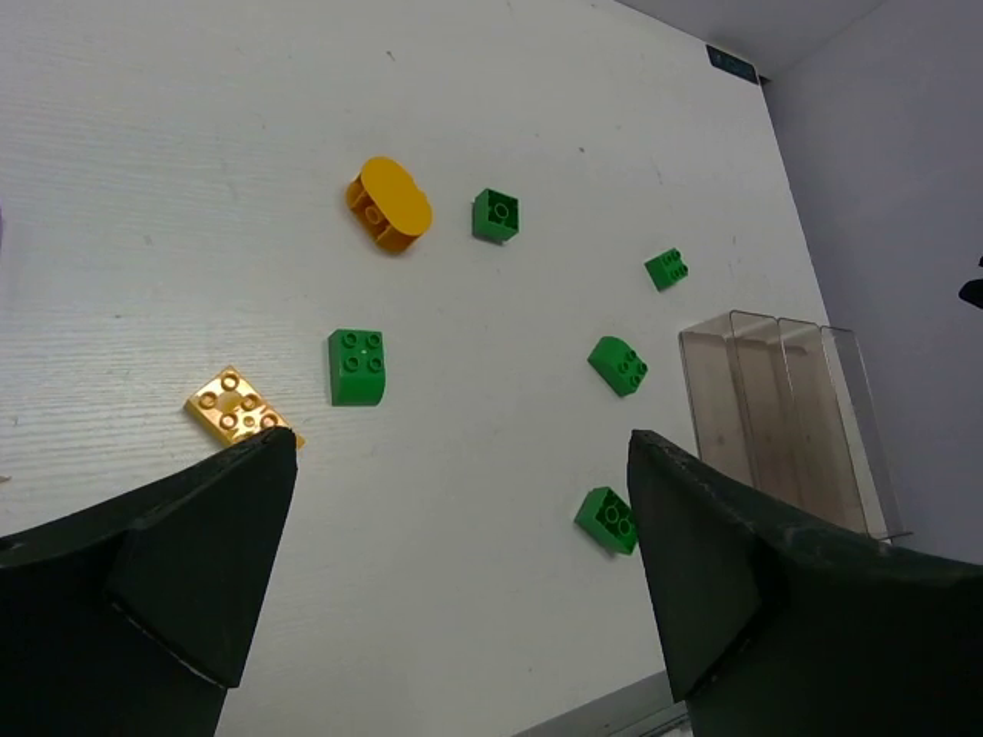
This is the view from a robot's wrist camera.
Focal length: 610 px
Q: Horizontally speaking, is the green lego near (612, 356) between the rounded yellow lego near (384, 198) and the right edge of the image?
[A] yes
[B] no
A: A
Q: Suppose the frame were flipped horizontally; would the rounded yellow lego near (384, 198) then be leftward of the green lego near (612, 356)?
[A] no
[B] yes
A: A
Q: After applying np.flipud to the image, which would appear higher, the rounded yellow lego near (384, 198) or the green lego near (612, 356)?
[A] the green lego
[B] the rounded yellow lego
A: A
